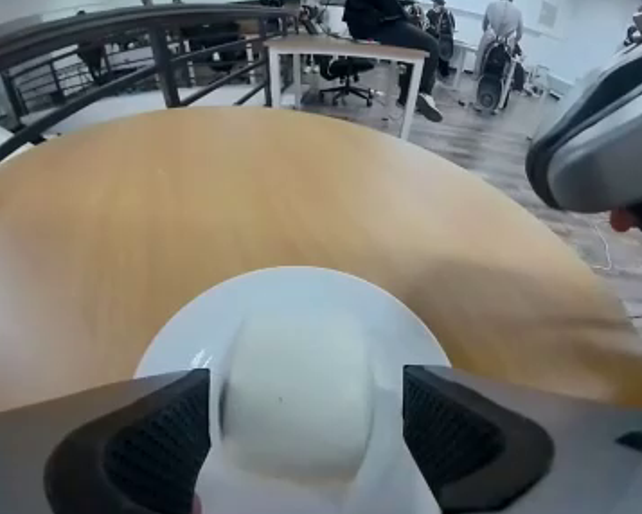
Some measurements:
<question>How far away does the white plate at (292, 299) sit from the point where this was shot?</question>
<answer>146 mm</answer>
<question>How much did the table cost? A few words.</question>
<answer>Can't tell from the photo.</answer>
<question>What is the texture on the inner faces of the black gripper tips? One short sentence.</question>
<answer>They have a fine, grid-like ridged texture.</answer>
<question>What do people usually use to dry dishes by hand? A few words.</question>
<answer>A dish towel.</answer>
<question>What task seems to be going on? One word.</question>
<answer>Grasping</answer>
